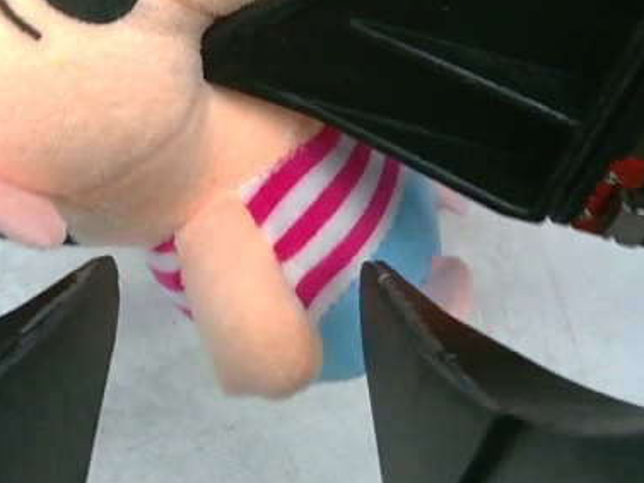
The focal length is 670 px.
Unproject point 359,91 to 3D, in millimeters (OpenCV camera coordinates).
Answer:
(7, -31, 136)

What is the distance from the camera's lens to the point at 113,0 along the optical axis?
0.397 ft

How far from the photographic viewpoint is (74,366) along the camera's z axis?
10.7 centimetres

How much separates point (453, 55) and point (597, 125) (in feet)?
0.09

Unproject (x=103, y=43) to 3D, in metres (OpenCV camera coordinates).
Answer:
(-0.041, -0.037, 0.120)

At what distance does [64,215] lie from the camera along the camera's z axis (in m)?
0.14

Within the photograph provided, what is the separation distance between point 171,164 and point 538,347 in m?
0.46

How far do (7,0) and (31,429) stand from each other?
0.07 metres

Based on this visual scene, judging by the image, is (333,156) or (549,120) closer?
(549,120)

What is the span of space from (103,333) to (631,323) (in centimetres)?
56.0

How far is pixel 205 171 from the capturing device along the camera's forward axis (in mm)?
148

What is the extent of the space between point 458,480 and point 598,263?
58.5 cm

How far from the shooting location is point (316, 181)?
160 mm

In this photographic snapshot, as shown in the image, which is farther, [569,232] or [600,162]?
[569,232]

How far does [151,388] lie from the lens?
411mm

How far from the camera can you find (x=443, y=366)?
0.09 metres

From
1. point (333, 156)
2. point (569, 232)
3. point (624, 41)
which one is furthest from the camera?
point (569, 232)

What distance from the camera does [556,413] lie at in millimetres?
71

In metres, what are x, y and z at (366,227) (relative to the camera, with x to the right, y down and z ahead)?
(0.011, -0.004, 0.166)

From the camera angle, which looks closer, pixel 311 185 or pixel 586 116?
pixel 586 116

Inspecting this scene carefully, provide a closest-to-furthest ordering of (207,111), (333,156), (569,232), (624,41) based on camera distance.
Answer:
(624,41) → (207,111) → (333,156) → (569,232)

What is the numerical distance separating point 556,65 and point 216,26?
67 mm

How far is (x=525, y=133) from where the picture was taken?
130 millimetres
